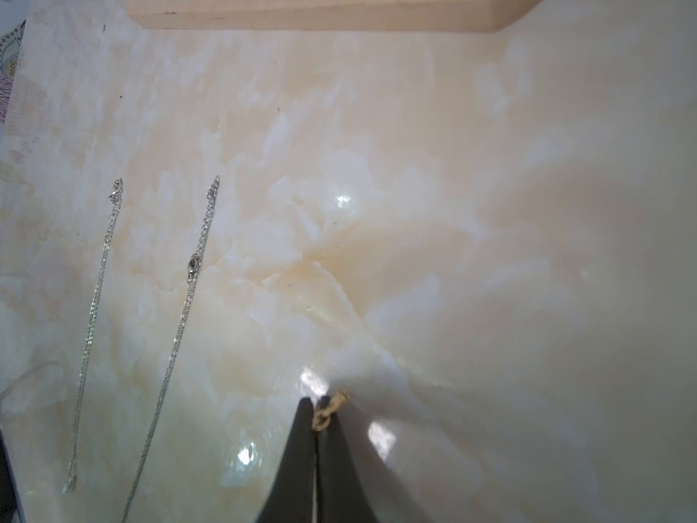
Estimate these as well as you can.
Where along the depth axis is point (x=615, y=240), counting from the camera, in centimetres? Around 7.2 centimetres.
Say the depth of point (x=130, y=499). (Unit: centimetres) Maybe 15.0 centimetres.
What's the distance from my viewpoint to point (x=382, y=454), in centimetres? Looks like 9.2 centimetres.
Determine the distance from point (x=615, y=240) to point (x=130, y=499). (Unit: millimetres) About 230 millimetres, straight-line.
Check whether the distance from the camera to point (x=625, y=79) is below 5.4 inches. yes
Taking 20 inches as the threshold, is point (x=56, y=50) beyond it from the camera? no
